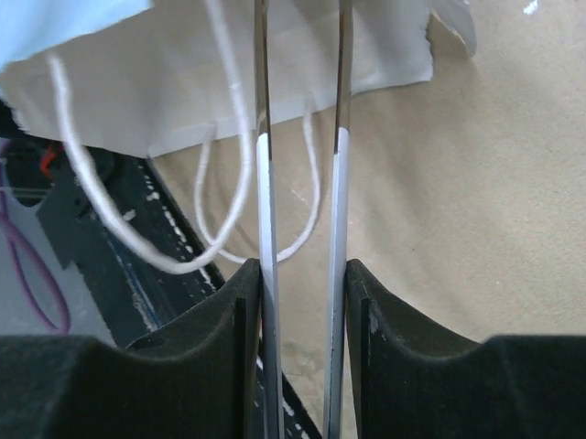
Compute the depth of pixel <16, 390> in camera coordinates.
A. 3 centimetres B. 32 centimetres C. 15 centimetres D. 7 centimetres
A

From this vantage point, how far off is pixel <483, 331>?
A. 9 centimetres B. 2 centimetres C. 19 centimetres D. 5 centimetres
C

How much greater is the camera distance to pixel <73, 255> than to pixel <151, 321>?
A. 4 centimetres B. 9 centimetres C. 6 centimetres
A

Need the farther of pixel <1, 326> and pixel <568, 210> from the camera.
A. pixel <568, 210> B. pixel <1, 326>
B

i need the depth for pixel <413, 190>
A. 21 centimetres B. 37 centimetres
A

Judging from the image, how far is pixel <73, 255> from pixel <568, 210>?
A. 52 centimetres B. 110 centimetres C. 76 centimetres D. 35 centimetres
D

